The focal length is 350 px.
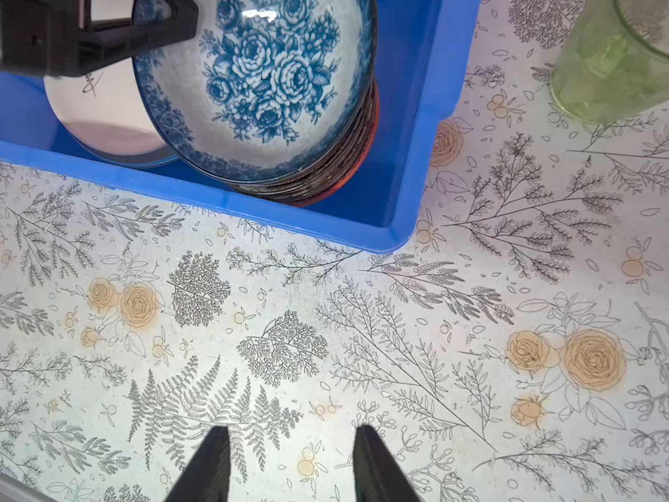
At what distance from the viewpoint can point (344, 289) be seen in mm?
288

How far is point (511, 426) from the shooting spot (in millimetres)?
270

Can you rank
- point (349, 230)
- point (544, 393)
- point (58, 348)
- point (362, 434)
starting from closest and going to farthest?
point (362, 434), point (349, 230), point (544, 393), point (58, 348)

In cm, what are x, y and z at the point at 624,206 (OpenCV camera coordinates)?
(20.4, -3.0, 27.8)

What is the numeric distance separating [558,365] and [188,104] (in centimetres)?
29.7

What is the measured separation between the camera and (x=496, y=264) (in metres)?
0.281

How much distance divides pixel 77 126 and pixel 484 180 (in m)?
0.338

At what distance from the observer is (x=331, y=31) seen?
0.629 ft

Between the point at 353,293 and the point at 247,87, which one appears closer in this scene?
the point at 247,87

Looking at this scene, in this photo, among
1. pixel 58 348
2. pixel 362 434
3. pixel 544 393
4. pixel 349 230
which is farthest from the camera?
pixel 58 348

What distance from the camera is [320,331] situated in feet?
0.942

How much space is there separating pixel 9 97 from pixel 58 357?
22.4 centimetres

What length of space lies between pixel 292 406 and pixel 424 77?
0.781ft

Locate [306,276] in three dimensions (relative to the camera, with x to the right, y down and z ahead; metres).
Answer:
(-0.025, 0.020, 0.293)

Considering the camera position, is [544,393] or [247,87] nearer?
[247,87]

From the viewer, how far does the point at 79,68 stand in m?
0.124

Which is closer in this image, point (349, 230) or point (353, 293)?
point (349, 230)

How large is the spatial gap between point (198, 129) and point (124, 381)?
232 mm

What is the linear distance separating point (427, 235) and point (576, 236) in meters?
0.102

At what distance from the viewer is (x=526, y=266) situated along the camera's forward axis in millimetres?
279

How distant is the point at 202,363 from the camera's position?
29.3cm

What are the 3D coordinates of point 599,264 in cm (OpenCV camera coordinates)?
(18.6, 0.9, 27.5)

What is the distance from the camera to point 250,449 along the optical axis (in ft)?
0.928
